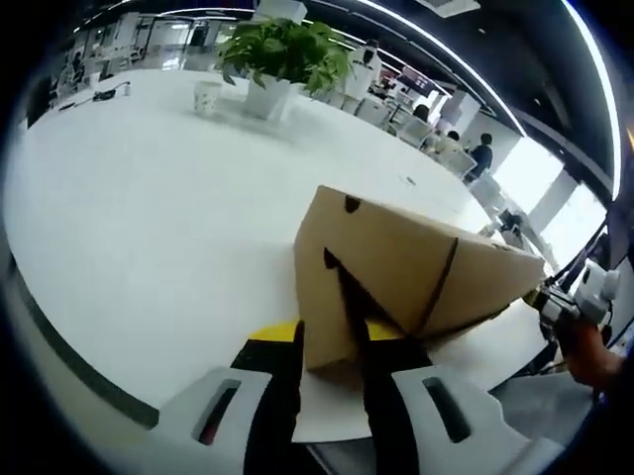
the white tabletop @ (149, 218) → pixel (468, 207) length	1.03 m
the white tabletop @ (149, 218) z distance from camera	0.19 m
d(pixel (471, 121), pixel (395, 65))	2.91 m
pixel (487, 218) z-depth	0.87 m
foreground pick, pixel (468, 207) vs pixel (239, 216)	pixel (239, 216)
measured depth of pixel (441, 116)	3.00 m
